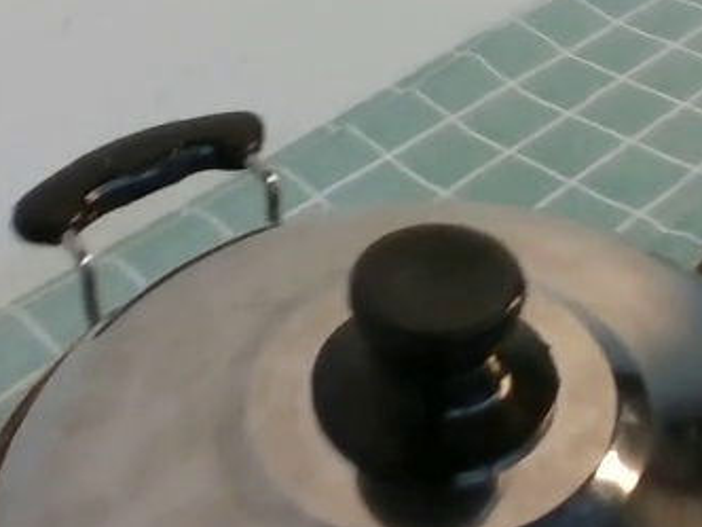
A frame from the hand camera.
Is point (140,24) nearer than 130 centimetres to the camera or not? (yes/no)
Yes.
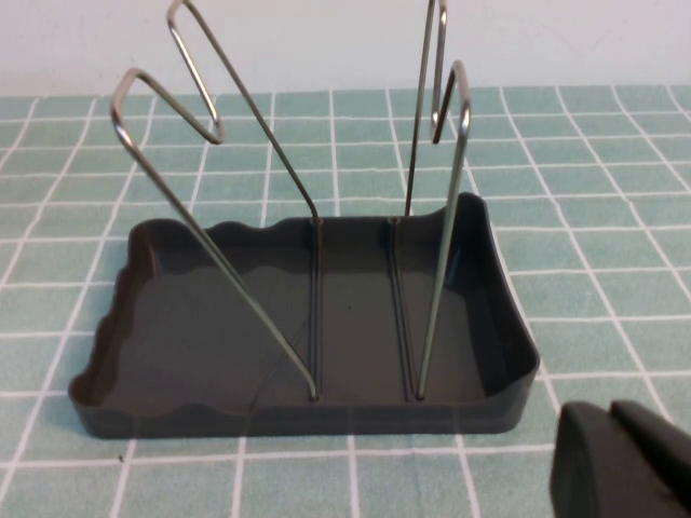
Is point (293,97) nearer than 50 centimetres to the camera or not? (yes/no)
No.
